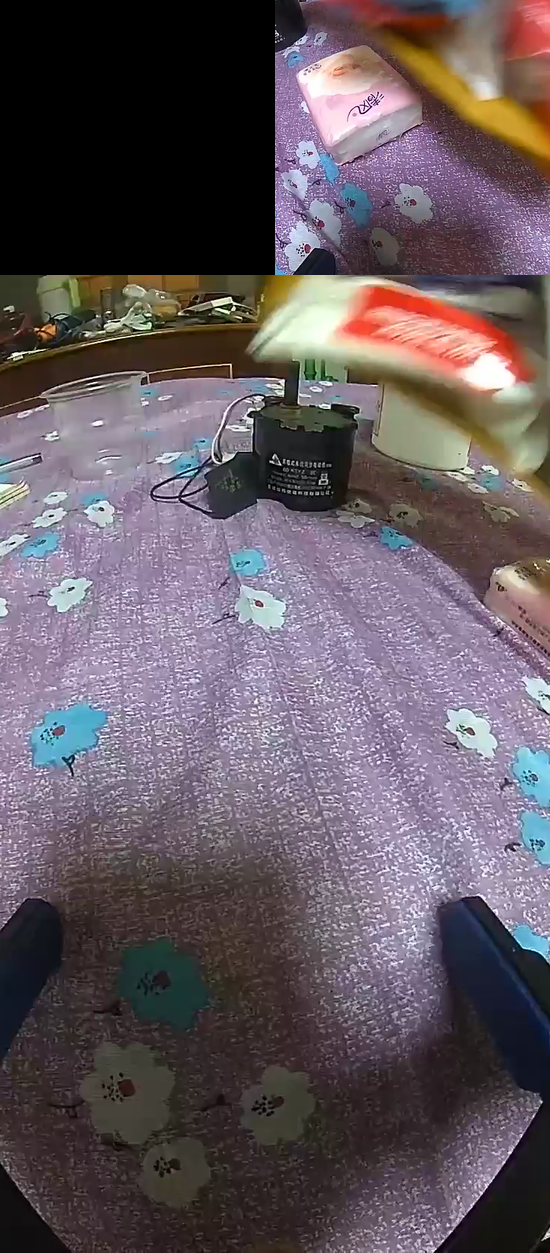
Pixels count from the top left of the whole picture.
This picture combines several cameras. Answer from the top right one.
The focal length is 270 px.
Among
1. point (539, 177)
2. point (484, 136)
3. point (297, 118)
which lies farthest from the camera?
point (297, 118)

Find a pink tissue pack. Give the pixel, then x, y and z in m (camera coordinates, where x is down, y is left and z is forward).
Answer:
(358, 102), at (-0.019, 0.029, 0.140)

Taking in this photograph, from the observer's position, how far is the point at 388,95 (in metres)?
0.142

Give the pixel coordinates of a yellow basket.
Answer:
[505,117]

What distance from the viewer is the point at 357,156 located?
144mm

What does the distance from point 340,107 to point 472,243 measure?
94mm

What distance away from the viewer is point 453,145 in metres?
0.143

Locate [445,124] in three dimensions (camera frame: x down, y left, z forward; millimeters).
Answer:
(-8, -19, 154)

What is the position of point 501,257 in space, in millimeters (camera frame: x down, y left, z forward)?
(50, -37, 101)

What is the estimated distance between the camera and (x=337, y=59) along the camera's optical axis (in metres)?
0.168

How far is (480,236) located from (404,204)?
0.124 feet

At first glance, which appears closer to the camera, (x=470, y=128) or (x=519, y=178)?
(x=519, y=178)

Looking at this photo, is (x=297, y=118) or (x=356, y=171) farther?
(x=297, y=118)

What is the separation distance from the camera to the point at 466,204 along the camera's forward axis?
0.392 ft

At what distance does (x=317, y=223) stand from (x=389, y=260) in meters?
0.041

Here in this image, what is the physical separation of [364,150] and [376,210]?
0.036 meters

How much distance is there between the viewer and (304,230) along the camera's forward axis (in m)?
0.120

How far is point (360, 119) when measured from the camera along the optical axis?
13.6 cm

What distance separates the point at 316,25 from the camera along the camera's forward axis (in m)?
0.269
